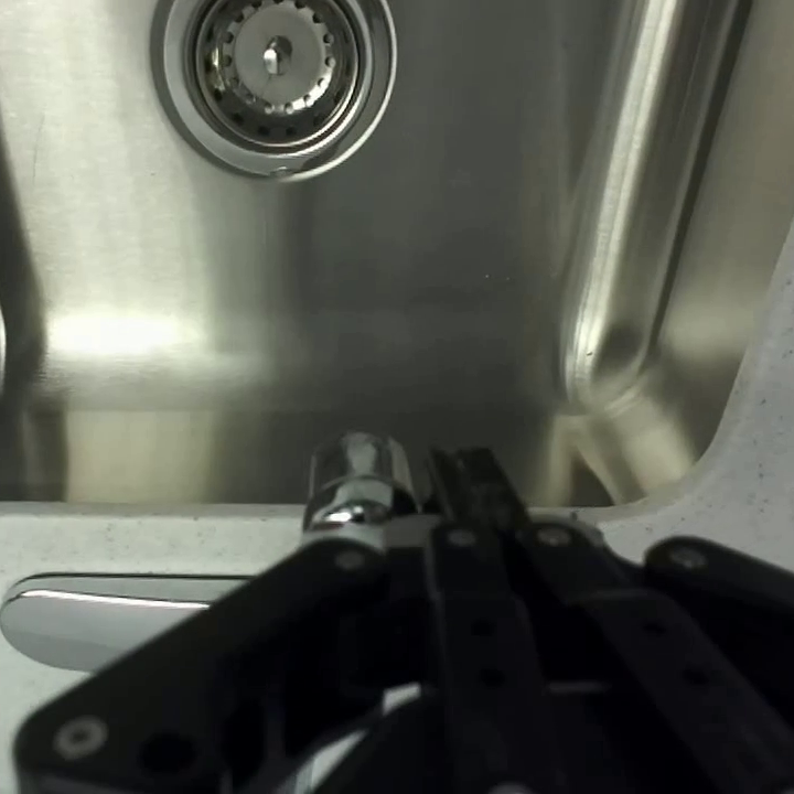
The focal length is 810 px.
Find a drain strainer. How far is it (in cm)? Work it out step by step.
Pixel: (276, 67)
Edges: (163, 88), (389, 88)
Size in pixels = 389 - 163 = 226 px
Real size ≈ 12.0 cm
Distance from the camera = focal length · real size / size in pixels = 810 · 12.0 / 226 = 43.0 cm
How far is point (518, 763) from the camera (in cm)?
7.4
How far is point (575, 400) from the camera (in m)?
0.456
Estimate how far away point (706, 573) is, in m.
0.116
